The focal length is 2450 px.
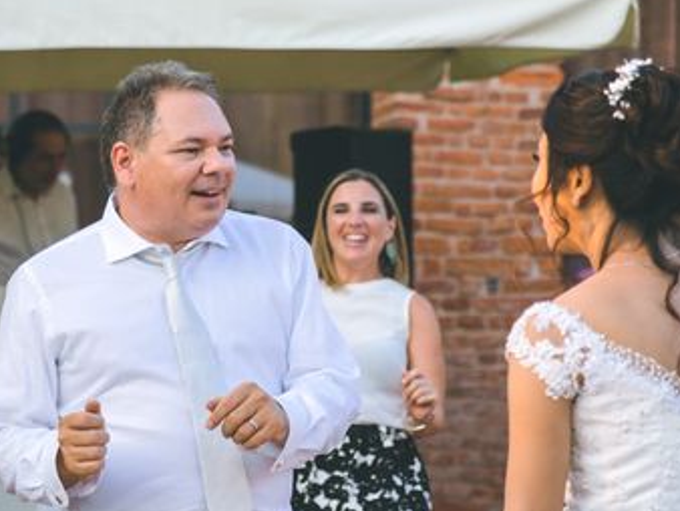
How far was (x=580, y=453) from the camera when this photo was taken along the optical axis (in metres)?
3.63

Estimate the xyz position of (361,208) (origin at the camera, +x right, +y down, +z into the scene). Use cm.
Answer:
(6, -13, 697)

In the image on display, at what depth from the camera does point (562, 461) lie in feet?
11.6

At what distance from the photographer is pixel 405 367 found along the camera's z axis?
686cm

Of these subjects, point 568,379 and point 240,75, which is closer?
point 568,379

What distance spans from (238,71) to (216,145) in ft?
19.8

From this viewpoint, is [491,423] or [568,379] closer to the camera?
[568,379]

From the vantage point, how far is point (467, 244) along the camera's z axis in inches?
460

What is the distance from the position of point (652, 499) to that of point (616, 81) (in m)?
0.62

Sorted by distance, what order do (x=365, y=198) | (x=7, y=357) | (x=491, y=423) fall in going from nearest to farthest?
(x=7, y=357) < (x=365, y=198) < (x=491, y=423)

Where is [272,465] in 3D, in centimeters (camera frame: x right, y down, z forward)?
(-12, 37, 436)

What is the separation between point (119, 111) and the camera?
4.44 meters

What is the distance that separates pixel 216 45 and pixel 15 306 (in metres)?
3.71

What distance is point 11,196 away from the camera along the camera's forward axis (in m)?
10.1

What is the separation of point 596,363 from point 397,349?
3323 millimetres

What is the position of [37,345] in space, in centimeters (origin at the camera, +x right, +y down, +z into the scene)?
(-54, 16, 436)

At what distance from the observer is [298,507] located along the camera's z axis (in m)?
6.68

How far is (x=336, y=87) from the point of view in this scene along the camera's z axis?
10.5 m

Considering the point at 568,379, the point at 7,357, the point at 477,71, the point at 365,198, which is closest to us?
the point at 568,379

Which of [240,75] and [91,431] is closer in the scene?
[91,431]

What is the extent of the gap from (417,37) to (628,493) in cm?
475

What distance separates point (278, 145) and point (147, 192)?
7654 mm

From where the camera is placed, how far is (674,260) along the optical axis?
368 centimetres
